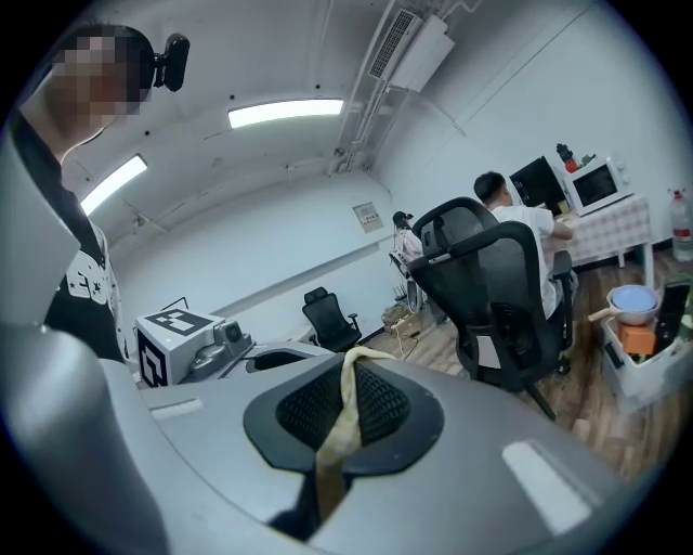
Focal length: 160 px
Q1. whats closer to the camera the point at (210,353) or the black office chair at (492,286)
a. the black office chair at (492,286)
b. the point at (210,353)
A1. b

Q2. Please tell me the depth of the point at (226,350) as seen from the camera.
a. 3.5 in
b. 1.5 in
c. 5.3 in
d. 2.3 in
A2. c

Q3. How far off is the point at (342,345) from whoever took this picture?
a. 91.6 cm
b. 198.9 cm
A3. b

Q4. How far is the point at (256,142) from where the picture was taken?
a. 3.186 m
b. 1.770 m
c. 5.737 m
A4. b

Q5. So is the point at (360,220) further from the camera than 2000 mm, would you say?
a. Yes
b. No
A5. a

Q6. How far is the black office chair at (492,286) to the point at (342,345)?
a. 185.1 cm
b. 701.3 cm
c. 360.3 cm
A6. a

